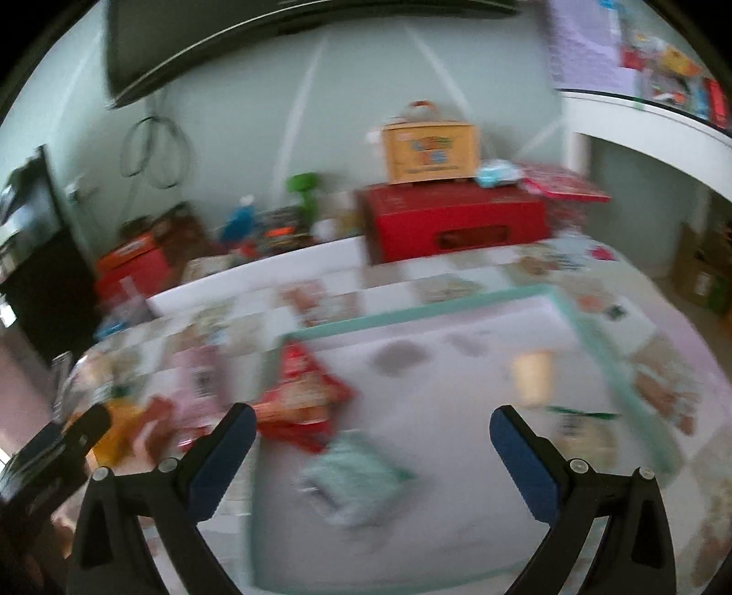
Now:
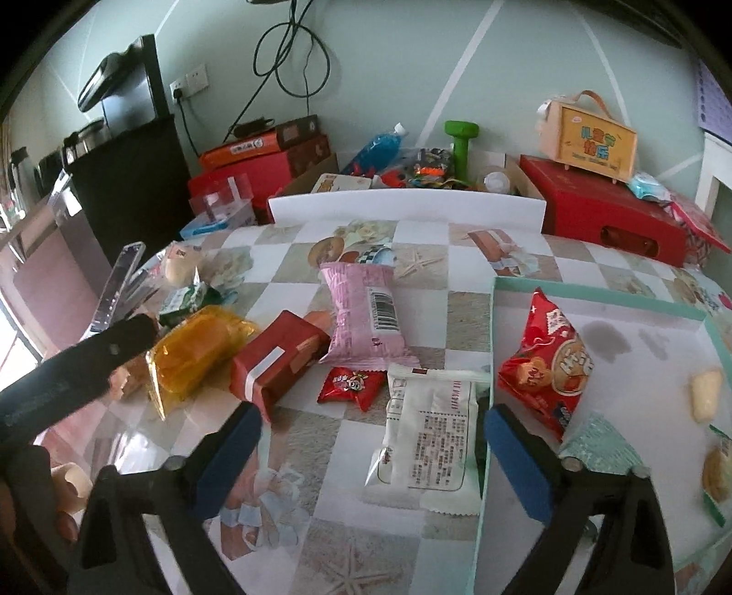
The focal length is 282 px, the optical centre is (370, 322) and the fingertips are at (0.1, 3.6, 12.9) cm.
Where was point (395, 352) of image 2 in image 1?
[211, 411]
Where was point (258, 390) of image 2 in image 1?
[143, 451]
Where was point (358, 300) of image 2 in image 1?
[188, 379]
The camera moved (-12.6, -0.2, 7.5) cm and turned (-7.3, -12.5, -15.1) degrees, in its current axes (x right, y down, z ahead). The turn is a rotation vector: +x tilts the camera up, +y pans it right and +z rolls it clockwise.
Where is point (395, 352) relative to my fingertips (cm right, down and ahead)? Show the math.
Match in image 1: (211, 411)
Lens distortion: too large to triangulate
Estimated depth ~ 18.6 cm
Right of the camera = (x - centre x) * depth / focal length = (395 - 370) * 18.6 / 282 = 1.6 cm
Down from the camera = (y - centre y) * depth / focal length = (352 - 322) * 18.6 / 282 = 2.0 cm
Offset = (right, down, depth) - fingertips = (1.6, 2.0, 18.6) - (0.1, 3.6, 12.9) = (1.5, -1.6, 5.7) cm
Is that point where the fingertips would close? no
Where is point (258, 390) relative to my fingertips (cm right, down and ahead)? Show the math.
Match in image 1: (143, 451)
Lens distortion: too large to triangulate
Estimated depth ~ 16.8 cm
Right of the camera ~ -7.3 cm
Down from the camera ~ 4.3 cm
Offset = (right, down, depth) - fingertips = (-7.3, 4.3, 16.8) - (0.1, 3.6, 12.9) = (-7.4, 0.7, 3.9) cm
Is that point where the fingertips would close? no
